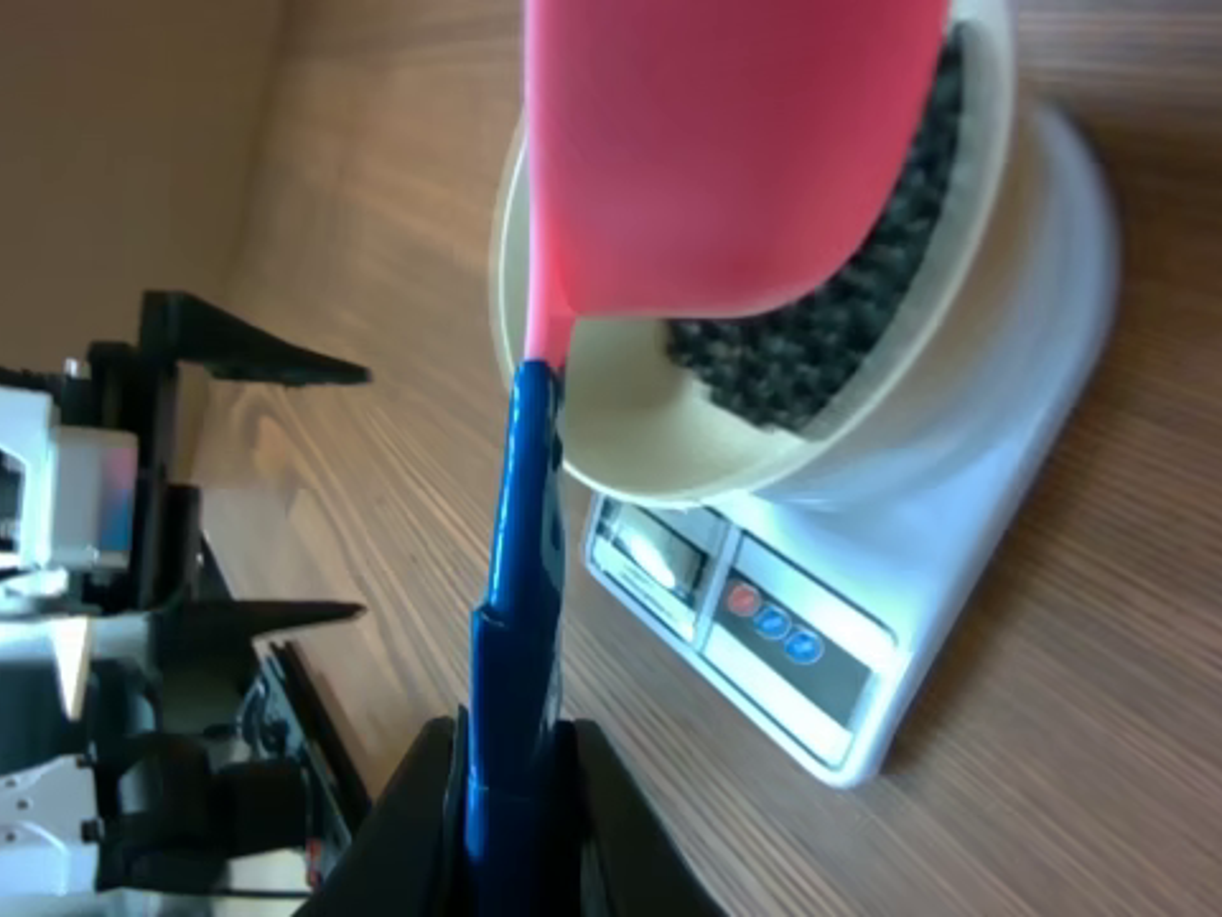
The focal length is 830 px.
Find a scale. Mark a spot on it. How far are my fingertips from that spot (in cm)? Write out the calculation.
Where the fingertips would meet: pixel (519, 760), depth ~ 9.5 cm
Scale: pixel (803, 594), depth ~ 27.4 cm
Ahead = object depth - fingertip depth = 27.4 - 9.5 = 17.9 cm
Right of the fingertips ~ 9.4 cm
Down from the fingertips ~ 1.1 cm
Distance = sqrt(ahead**2 + right**2 + down**2) = sqrt(17.9**2 + 9.4**2 + 1.1**2) = 20.2 cm
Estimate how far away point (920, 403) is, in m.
0.203
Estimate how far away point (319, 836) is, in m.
0.545
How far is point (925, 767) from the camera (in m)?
0.259
